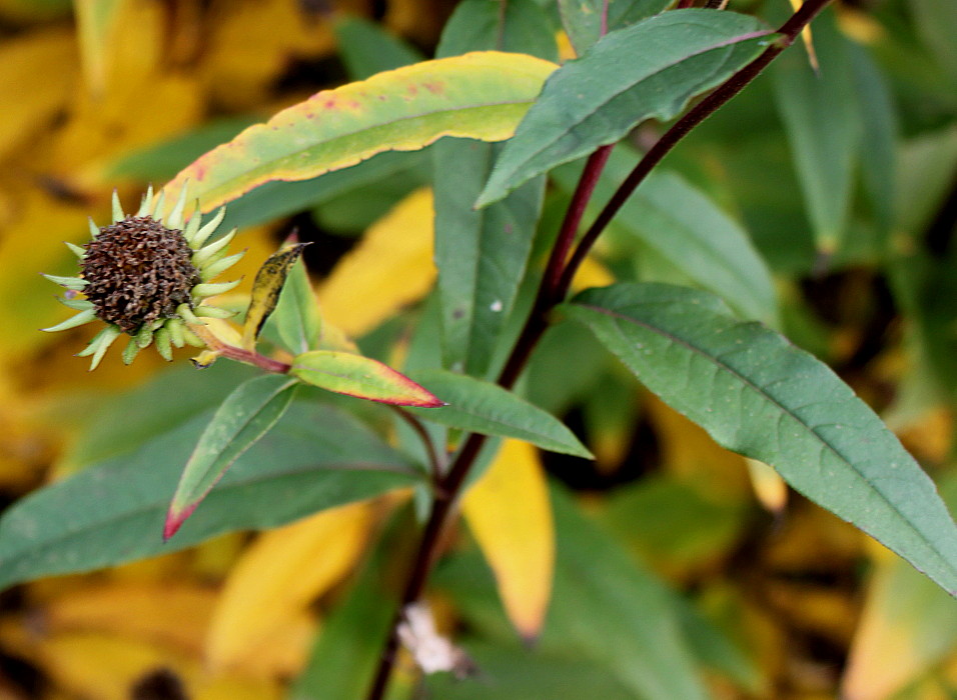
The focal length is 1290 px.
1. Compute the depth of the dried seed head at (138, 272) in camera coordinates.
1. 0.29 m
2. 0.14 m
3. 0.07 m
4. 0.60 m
2
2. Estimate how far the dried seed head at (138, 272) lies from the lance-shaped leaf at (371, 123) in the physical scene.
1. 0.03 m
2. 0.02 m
1
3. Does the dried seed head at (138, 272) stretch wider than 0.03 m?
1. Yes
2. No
2
